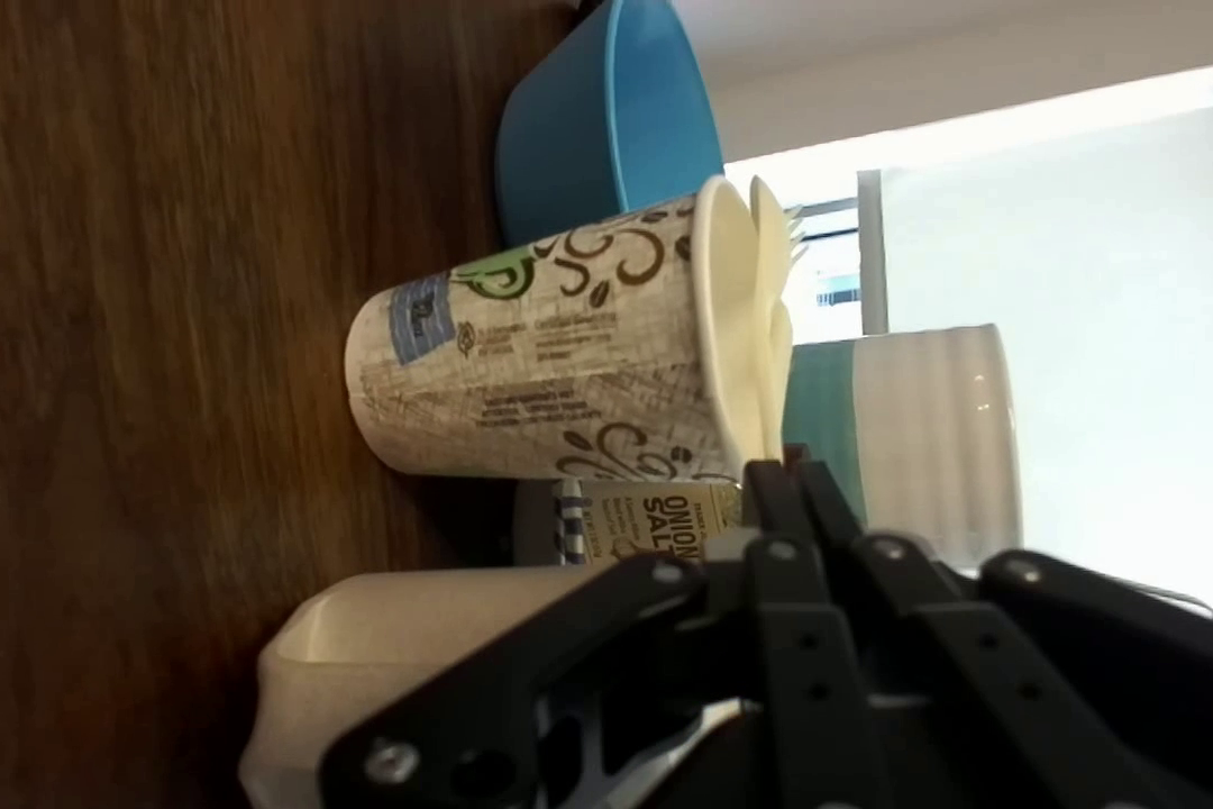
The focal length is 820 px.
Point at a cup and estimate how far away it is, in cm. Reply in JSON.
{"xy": [550, 363], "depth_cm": 21.5}
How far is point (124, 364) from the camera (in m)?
0.181
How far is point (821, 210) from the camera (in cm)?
161.5
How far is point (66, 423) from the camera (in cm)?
16.8
